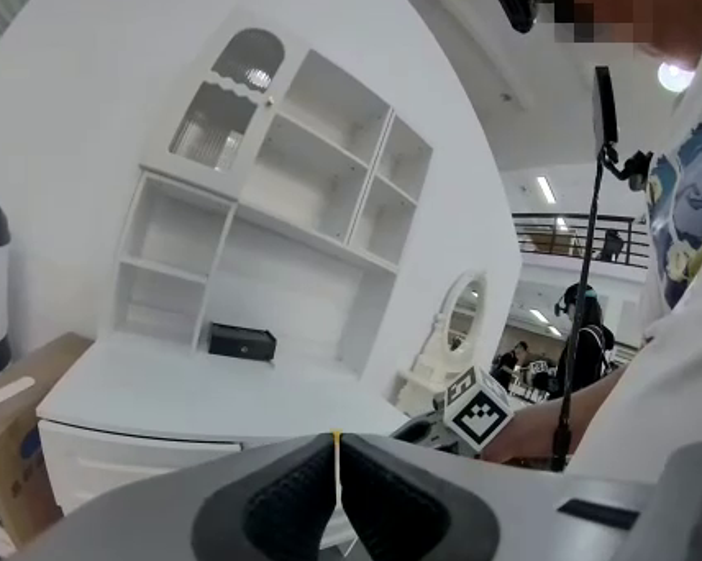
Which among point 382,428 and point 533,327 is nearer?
point 382,428

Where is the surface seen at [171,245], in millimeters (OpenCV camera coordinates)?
(-635, -142, 765)

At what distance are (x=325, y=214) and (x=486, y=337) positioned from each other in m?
1.771

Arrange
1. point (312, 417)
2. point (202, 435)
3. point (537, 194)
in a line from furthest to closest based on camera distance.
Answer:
point (537, 194)
point (312, 417)
point (202, 435)

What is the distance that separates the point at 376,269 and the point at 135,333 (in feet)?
3.106

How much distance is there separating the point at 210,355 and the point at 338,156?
831 millimetres

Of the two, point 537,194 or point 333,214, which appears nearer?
point 333,214

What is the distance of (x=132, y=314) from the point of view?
0.690 metres

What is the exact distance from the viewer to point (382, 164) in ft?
3.998

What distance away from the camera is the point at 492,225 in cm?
187.2

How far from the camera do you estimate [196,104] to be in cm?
57.2

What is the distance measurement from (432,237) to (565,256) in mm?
3547

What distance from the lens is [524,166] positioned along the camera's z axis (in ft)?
13.540

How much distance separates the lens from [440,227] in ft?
4.920

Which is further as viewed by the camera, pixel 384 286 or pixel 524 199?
pixel 524 199

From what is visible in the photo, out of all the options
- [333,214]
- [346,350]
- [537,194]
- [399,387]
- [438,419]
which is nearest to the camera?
[438,419]

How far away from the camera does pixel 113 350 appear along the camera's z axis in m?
0.482

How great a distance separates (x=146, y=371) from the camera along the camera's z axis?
470 mm

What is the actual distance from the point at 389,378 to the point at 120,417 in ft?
4.396

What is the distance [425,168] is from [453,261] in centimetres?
73.4

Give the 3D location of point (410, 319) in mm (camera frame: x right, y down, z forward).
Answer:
(360, 227, 1451)

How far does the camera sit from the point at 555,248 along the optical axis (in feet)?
12.042

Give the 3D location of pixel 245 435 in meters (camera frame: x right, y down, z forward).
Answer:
(-0.212, 0.308, 0.411)
